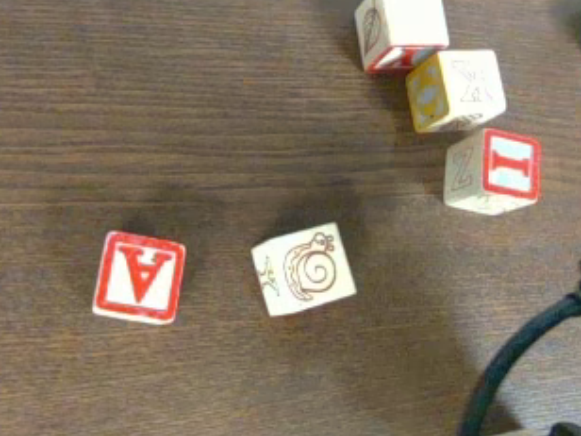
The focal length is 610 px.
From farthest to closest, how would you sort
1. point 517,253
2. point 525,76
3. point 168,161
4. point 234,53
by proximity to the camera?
1. point 525,76
2. point 517,253
3. point 234,53
4. point 168,161

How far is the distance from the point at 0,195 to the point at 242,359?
0.121 metres

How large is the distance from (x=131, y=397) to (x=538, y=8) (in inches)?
11.64

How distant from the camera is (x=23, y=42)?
0.256 metres

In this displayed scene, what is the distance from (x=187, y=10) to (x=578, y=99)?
0.216 meters

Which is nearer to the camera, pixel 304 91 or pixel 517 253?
pixel 304 91

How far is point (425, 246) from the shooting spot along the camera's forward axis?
0.299 m

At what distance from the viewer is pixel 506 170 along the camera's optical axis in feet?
0.935

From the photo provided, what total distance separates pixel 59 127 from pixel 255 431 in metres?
0.153

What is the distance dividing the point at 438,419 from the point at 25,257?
19.7 centimetres

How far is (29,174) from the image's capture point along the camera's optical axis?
246mm

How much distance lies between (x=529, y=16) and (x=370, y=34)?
0.110 meters

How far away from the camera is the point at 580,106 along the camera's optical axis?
13.66 inches

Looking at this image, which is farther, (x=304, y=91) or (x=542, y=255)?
(x=542, y=255)

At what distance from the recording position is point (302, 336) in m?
0.271

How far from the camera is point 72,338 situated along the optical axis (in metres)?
0.239

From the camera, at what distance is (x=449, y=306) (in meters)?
0.298

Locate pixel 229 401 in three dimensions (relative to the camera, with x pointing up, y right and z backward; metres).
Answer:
(-0.077, -0.026, -0.255)

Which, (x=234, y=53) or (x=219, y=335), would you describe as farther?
(x=234, y=53)

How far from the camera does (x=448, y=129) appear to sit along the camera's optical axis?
12.19 inches

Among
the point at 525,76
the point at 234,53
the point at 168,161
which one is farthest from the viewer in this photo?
the point at 525,76

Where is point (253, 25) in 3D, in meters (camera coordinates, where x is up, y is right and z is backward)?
(0.091, -0.018, -0.293)

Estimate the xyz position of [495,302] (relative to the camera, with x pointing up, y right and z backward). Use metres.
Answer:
(-0.042, 0.099, -0.306)
